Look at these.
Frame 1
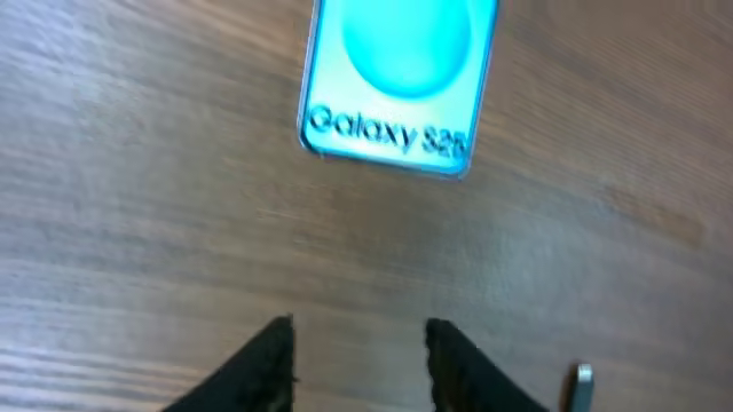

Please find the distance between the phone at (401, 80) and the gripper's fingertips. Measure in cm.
9.6
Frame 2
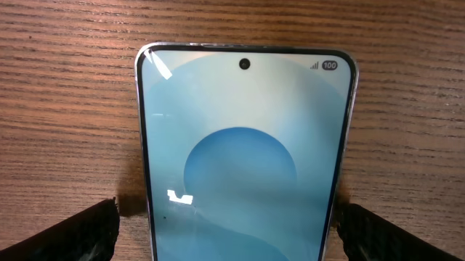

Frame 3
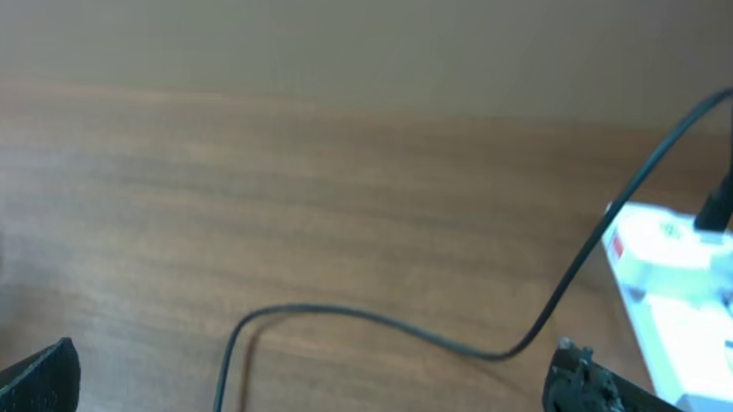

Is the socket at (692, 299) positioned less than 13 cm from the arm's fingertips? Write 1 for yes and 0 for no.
0
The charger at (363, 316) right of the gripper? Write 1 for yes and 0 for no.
1
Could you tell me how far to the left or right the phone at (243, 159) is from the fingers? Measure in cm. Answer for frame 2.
right: 0.5
